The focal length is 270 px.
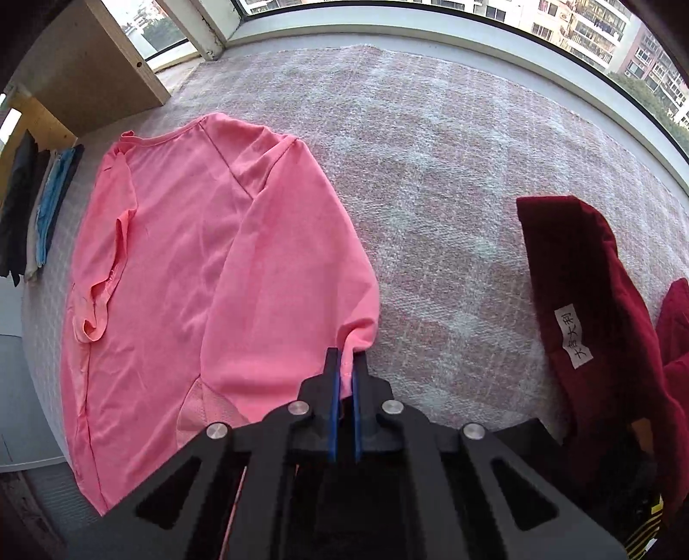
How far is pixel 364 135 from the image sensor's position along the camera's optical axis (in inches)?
5.76

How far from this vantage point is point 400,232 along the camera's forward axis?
13.5 centimetres

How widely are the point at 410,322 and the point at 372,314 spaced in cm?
2.3

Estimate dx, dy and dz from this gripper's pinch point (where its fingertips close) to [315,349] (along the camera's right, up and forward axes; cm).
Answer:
(-1.6, 0.6, 0.1)

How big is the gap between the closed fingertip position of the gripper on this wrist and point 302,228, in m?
0.075

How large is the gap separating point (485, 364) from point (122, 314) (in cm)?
26.3

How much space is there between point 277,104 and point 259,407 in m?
0.211

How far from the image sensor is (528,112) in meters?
0.127

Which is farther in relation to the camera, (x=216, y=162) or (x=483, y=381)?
(x=216, y=162)

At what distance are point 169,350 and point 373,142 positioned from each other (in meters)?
0.193

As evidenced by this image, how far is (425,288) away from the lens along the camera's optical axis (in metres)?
0.129

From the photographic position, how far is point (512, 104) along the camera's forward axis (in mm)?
130

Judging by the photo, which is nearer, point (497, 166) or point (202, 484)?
point (202, 484)

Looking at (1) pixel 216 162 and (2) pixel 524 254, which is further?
(1) pixel 216 162

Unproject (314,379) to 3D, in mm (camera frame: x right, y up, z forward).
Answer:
(-12, -34, 93)

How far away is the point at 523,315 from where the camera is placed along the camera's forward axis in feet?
0.383

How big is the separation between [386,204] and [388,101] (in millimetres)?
82

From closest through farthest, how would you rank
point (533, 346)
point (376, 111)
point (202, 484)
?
point (202, 484) < point (533, 346) < point (376, 111)

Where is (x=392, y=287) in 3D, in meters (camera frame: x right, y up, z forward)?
(0.024, 0.000, 0.132)

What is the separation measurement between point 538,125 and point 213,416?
0.296 metres

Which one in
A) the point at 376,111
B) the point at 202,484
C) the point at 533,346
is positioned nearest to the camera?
the point at 202,484

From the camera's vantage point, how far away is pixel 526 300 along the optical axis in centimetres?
11.7

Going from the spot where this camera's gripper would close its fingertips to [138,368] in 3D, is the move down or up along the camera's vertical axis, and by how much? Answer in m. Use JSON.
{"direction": "down", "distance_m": 0.027}

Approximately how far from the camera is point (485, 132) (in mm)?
132

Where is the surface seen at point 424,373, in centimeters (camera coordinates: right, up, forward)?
(3.9, -4.2, 12.4)

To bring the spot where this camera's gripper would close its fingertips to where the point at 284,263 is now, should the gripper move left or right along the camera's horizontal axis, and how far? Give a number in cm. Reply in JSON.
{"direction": "left", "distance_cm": 3.4}

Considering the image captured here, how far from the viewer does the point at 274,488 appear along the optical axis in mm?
46
